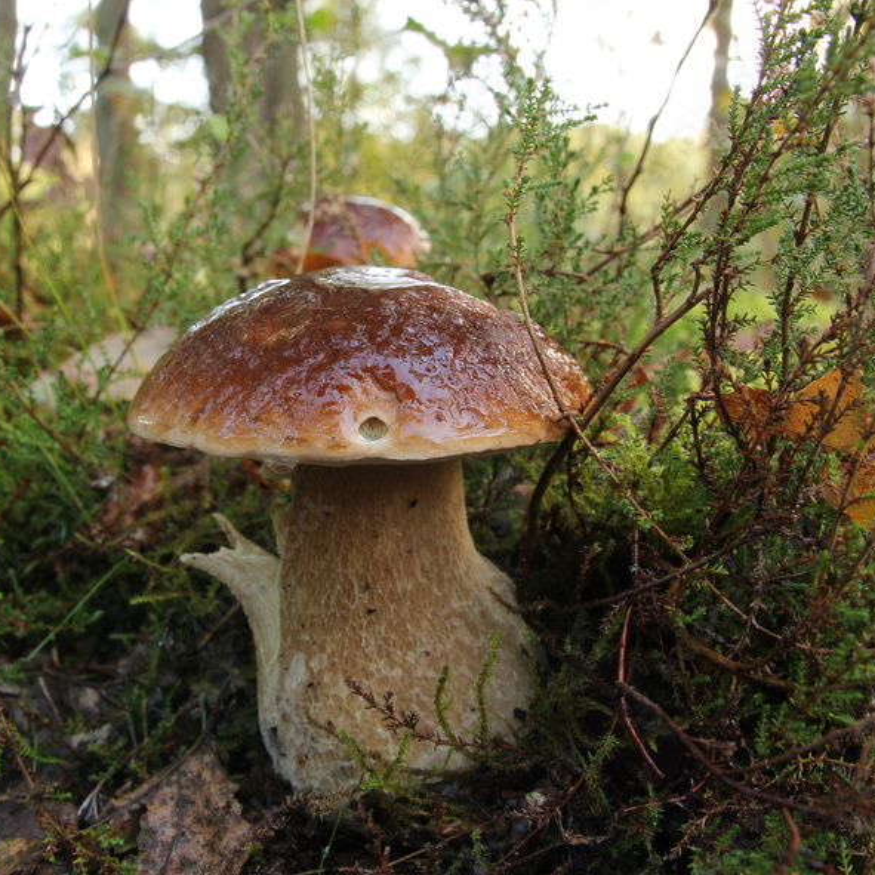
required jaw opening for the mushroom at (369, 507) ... 111 millimeters
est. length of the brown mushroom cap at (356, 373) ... 106 millimeters
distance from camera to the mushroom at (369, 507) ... 266 millimeters
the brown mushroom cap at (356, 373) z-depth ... 222 millimeters
